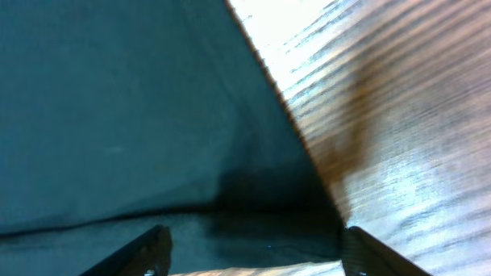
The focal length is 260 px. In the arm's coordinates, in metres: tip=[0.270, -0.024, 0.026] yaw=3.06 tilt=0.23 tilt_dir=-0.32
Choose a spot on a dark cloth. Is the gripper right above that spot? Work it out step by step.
Dark cloth: at (147, 132)
Spot straight below the gripper: (271, 190)
Gap right in the image ≈ -0.063 m
Gap up in the image ≈ 0.024 m
Image right, in the arm's axes = (cos(yaw), sin(yaw)) = (cos(3.06), sin(3.06)) = (-0.997, 0.082)
Image up, in the arm's axes = (-sin(yaw), cos(yaw)) = (-0.082, -0.997)
Move = gap right × image right + gap up × image up = -0.063 × (-0.997, 0.082) + 0.024 × (-0.082, -0.997) = (0.061, -0.029) m
Target = tip + move = (0.270, -0.024) + (0.061, -0.029) = (0.331, -0.053) m
Length of the move = √(0.061² + (-0.029)²) = 0.068 m
Lined up (within 0.02 m)? 0.068 ≥ 0.02, so no
